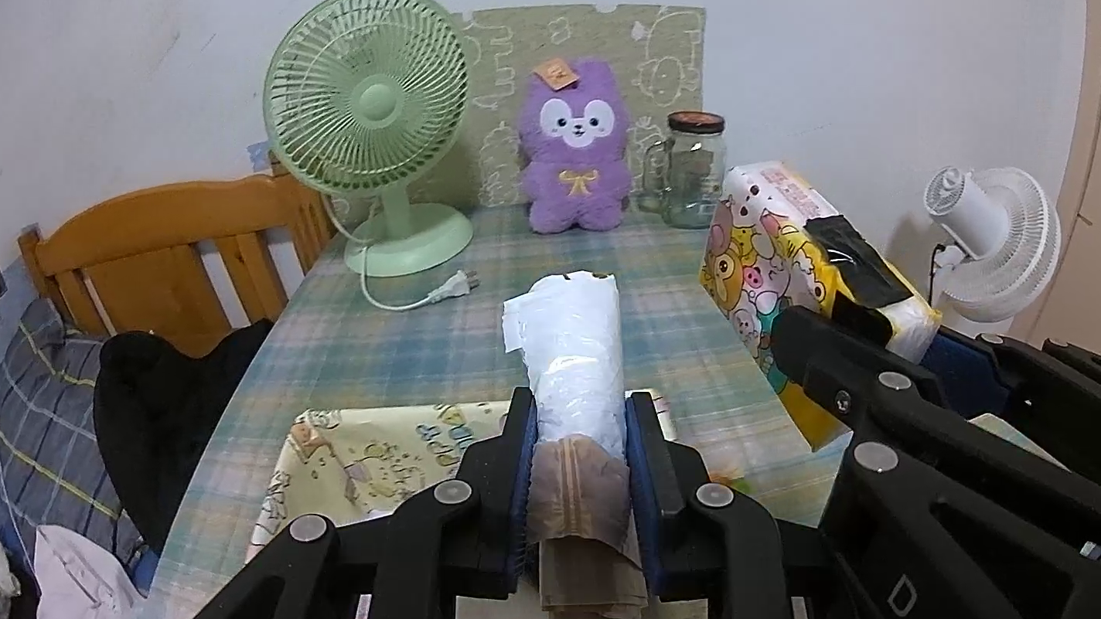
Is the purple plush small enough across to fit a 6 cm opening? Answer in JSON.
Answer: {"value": false}
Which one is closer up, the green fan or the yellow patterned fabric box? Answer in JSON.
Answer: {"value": "yellow patterned fabric box"}
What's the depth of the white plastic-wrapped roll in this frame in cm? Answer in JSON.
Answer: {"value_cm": 11.6}
